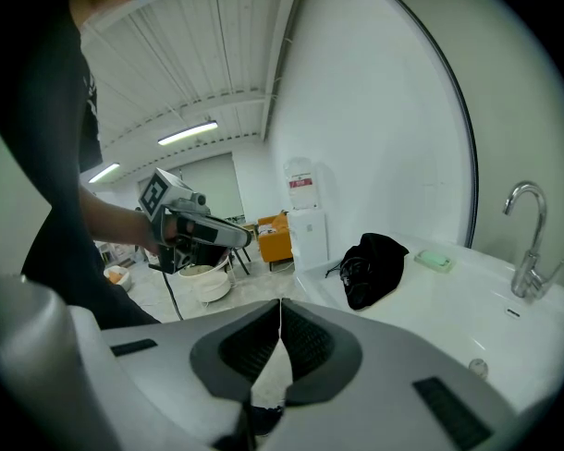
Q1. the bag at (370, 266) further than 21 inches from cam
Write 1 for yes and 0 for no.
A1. 0

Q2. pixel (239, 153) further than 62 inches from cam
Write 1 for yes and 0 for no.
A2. 1

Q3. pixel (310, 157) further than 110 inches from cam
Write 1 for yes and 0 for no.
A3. 0

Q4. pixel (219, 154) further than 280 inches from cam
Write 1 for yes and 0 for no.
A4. 0

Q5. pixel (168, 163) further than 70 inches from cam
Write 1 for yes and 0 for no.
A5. 1

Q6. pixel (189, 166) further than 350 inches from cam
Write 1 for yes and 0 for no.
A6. 0

